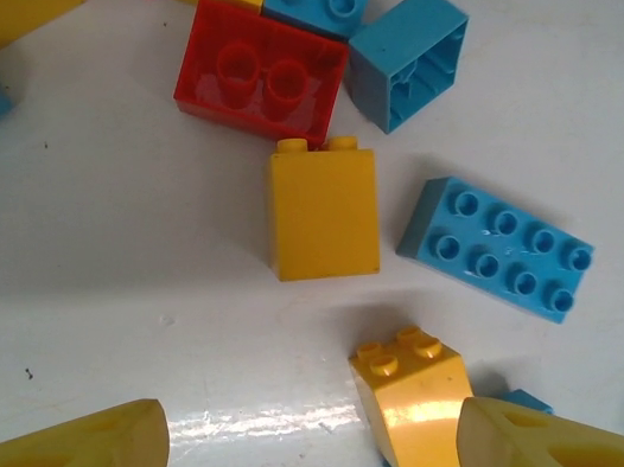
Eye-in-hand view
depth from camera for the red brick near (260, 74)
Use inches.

5.9 inches.

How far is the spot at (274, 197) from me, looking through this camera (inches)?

5.4 inches.

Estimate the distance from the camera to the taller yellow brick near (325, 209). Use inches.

5.5 inches.

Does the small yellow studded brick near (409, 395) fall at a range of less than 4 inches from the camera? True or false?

False.

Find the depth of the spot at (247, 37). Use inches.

5.7 inches.

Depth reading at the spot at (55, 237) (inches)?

6.2 inches.

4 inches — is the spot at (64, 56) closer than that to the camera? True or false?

False.

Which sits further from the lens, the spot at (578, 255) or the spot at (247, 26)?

The spot at (578, 255).

